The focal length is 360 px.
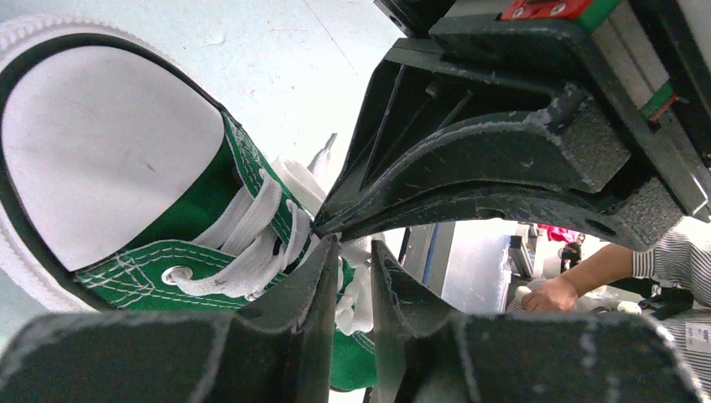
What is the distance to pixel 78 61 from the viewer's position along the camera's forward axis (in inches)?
3.79

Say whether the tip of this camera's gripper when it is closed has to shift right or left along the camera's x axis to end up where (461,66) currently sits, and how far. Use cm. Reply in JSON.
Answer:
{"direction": "right", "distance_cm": 2.9}

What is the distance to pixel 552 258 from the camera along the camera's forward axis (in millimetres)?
1036

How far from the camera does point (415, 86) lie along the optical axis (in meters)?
0.129

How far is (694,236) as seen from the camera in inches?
29.38

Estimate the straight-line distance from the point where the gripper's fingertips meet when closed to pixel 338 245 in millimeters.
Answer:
10

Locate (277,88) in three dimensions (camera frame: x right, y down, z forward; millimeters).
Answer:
(-47, -66, 210)

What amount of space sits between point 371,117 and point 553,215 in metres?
0.083

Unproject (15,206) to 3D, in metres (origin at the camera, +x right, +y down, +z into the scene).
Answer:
(-0.090, 0.001, 0.093)

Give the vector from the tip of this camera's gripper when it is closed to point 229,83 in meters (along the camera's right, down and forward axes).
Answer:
(-0.063, -0.078, 0.033)

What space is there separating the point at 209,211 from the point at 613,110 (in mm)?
120

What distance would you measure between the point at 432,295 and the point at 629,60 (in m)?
0.061

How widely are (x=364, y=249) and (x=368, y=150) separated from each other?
45 millimetres

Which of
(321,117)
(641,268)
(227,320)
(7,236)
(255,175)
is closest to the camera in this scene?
(227,320)

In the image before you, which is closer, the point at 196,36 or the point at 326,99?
the point at 196,36

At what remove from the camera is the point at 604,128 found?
6.5cm

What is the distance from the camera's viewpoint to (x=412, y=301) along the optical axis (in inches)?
3.29

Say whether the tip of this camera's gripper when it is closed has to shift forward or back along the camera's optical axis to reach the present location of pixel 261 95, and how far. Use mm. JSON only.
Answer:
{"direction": "forward", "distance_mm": 50}

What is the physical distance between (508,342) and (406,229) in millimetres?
331

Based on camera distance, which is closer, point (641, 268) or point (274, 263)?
point (274, 263)

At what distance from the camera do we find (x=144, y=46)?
0.373ft

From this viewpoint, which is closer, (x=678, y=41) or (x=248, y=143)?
(x=678, y=41)

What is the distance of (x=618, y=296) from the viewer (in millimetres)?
852

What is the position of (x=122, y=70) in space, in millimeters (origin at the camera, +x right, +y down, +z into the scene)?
(-69, -39, 105)

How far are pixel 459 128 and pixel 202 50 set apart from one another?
0.462ft

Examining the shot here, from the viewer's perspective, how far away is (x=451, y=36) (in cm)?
8.6

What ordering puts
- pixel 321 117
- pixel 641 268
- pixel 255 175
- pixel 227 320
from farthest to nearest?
pixel 641 268
pixel 321 117
pixel 255 175
pixel 227 320
